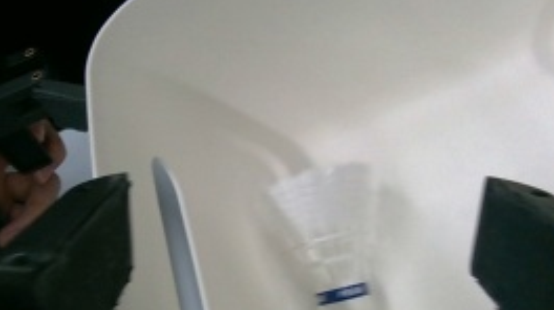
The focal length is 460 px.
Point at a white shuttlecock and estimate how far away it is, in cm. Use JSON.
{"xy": [324, 200], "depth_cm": 27.3}
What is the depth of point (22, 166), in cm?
23.4
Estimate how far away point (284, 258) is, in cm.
25.5
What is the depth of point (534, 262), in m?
0.08
